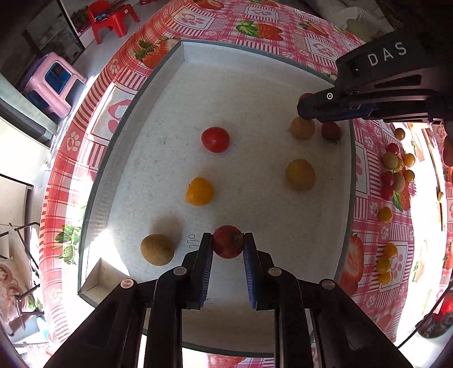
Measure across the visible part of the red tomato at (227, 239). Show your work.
Physical size: about 2.4 cm
Edges: (227, 259), (228, 225)
Size in pixels = sqrt((228 - 227)^2 + (259 - 225)^2) = 34 px
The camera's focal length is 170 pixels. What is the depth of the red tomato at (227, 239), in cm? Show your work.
Distance = focal length * physical size / size in pixels = 170 * 2.4 / 34 = 12.0 cm
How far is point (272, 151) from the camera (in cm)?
15.5
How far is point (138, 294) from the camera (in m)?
0.062
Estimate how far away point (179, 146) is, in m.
0.149
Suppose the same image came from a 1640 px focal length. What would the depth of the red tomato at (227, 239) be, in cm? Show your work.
Distance = focal length * physical size / size in pixels = 1640 * 2.4 / 34 = 115.8 cm
